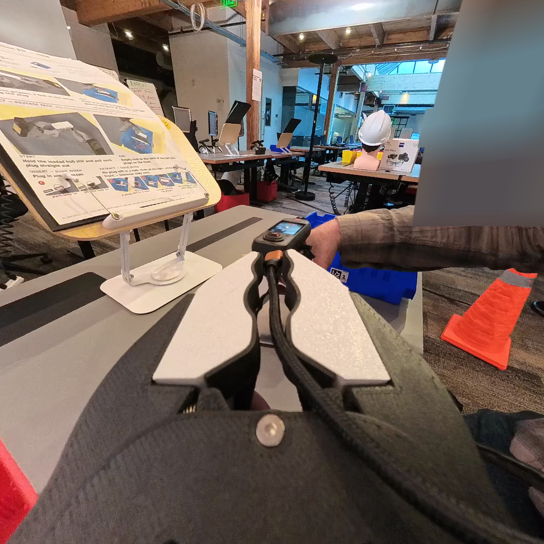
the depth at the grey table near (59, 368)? About 32.3 cm from the camera.
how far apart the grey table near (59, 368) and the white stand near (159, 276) It comes to 22.9 cm.
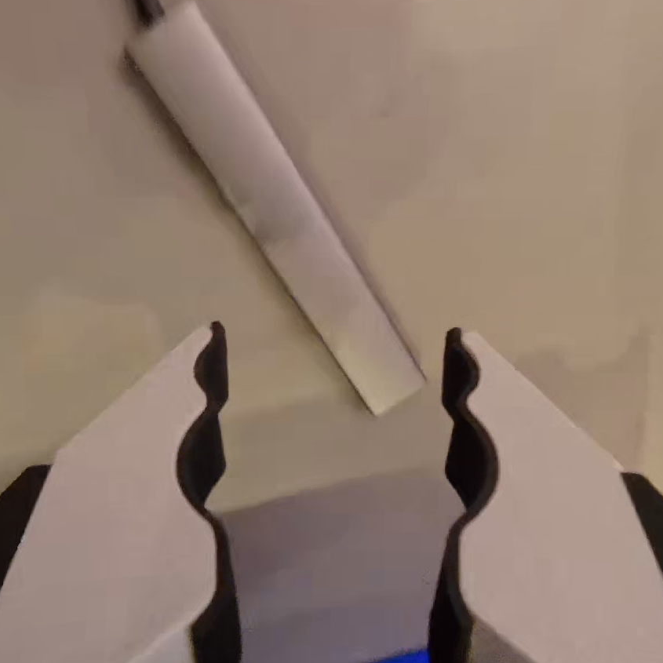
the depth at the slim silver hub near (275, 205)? About 17.7 cm from the camera.
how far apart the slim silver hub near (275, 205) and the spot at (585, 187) It comes to 9.6 cm.
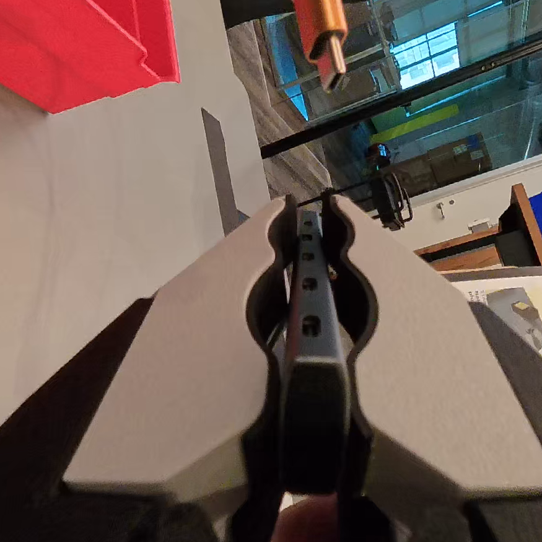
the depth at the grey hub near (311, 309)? About 8.6 cm from the camera.
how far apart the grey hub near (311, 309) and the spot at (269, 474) It comes to 2.7 cm.
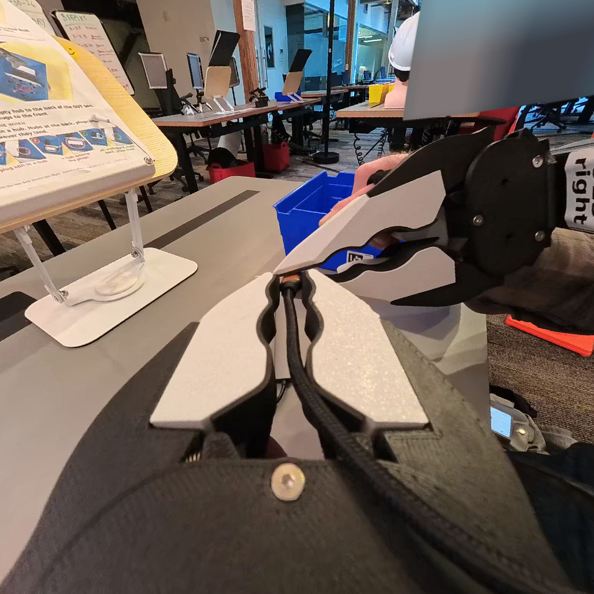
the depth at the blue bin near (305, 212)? About 39.9 cm from the camera.
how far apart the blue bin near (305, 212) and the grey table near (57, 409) It comes to 38.1 cm.
